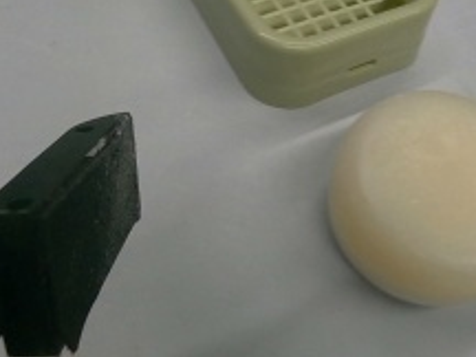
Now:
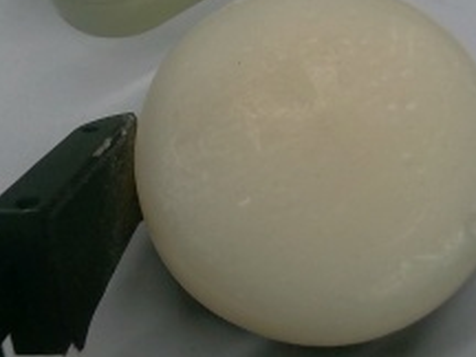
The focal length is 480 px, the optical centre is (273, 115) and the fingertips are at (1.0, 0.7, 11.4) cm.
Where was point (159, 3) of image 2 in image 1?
[318, 90]
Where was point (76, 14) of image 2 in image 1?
[266, 90]
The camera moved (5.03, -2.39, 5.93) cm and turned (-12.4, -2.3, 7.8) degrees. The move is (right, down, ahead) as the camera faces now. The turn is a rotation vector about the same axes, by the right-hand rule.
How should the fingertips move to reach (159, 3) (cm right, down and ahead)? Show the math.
In image 1: (318, 90)
Lens distortion: small
Without the rotation = (318, 90) rotated by (12.4, 2.3, -7.8) degrees = (328, -25)
Parallax in x = 328 - 159 = 169 px
Pixels from centre = 328 - 273 = 55 px
Depth = (focal length · move right - pixels from centre · move ahead) / parallax = (480 · 5.03 - 55 · 5.93) / 169 = (2414.4 - 326.15) / 169 = 2088.25 / 169 = 12.4 cm
Right of the camera = (x - centre x) · depth / focal length = (159 - 273) · 12.4 / 480 = -2.9 cm
Down from the camera = (y - centre y) · depth / focal length = (3 - 115) · 12.4 / 480 = -2.9 cm
Offset = (right, down, depth) - fingertips = (-2.9, -2.9, 12.4) - (1.0, 0.7, 11.4) = (-3.9, -3.6, 1.0) cm
Between the fingers? no
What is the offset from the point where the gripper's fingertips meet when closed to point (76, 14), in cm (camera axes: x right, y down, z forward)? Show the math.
In image 1: (266, 90)
Lens distortion: small
Without the rotation = (266, 90) rotated by (12.4, 2.3, -7.8) degrees = (275, -17)
Parallax in x = 275 - 76 = 199 px
Pixels from centre = 275 - 273 = 2 px
Depth = (focal length · move right - pixels from centre · move ahead) / parallax = (480 · 5.03 - 2 · 5.93) / 199 = (2414.4 - 11.86) / 199 = 2402.54 / 199 = 12.1 cm
Right of the camera = (x - centre x) · depth / focal length = (76 - 273) · 12.1 / 480 = -5.0 cm
Down from the camera = (y - centre y) · depth / focal length = (14 - 115) · 12.1 / 480 = -2.5 cm
Offset = (right, down, depth) - fingertips = (-5.0, -2.5, 12.1) - (1.0, 0.7, 11.4) = (-6.0, -3.2, 0.7) cm
Between the fingers? no
